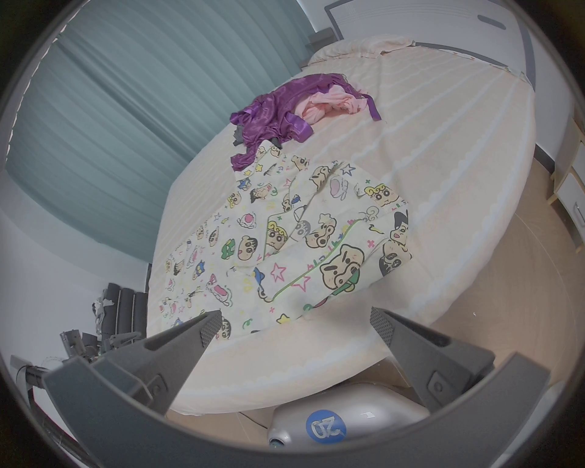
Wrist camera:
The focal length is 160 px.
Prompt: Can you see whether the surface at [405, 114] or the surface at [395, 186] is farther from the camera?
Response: The surface at [405, 114]

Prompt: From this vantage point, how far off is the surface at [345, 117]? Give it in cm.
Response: 33.3 centimetres

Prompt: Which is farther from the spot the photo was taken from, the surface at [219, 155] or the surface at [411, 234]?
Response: The surface at [219, 155]

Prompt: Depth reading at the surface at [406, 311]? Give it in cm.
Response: 13.9 centimetres

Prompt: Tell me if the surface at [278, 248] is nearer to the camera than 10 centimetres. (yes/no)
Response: No

